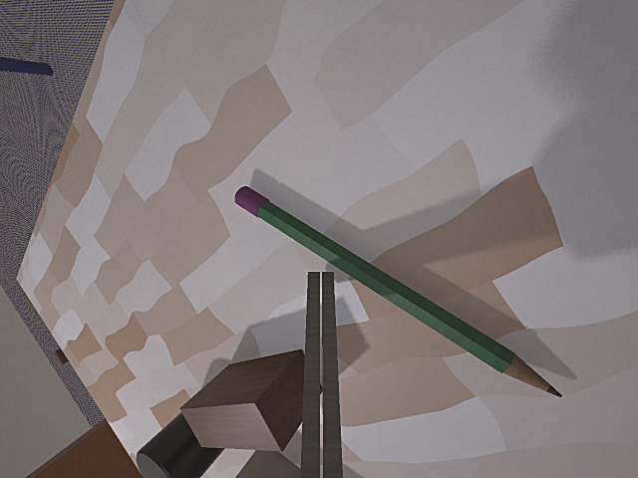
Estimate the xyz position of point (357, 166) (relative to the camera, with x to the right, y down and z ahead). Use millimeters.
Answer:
(15, -28, 121)

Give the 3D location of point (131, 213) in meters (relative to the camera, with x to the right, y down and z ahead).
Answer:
(-0.126, -0.017, 0.207)

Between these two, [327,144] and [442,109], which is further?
[327,144]

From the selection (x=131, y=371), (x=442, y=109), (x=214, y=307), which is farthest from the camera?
(x=131, y=371)

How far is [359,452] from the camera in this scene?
0.561 feet

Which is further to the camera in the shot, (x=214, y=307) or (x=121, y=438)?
(x=121, y=438)

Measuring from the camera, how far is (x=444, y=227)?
112 millimetres

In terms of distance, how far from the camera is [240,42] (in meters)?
0.13

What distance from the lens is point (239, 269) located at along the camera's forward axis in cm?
17.2

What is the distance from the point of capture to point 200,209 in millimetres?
173

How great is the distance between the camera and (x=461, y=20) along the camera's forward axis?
0.301 ft

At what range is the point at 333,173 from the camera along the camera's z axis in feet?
0.42

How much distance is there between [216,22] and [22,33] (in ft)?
8.37

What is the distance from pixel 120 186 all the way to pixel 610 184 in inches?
9.60

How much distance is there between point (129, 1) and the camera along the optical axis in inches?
5.96

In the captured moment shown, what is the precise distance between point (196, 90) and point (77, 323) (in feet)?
0.98

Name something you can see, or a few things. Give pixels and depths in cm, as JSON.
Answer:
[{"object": "pencil", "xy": [394, 291], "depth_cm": 12.0}, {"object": "cylinder", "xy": [175, 453], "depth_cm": 19.3}, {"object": "block", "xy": [250, 404], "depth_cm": 13.7}]

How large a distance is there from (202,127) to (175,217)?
0.06m
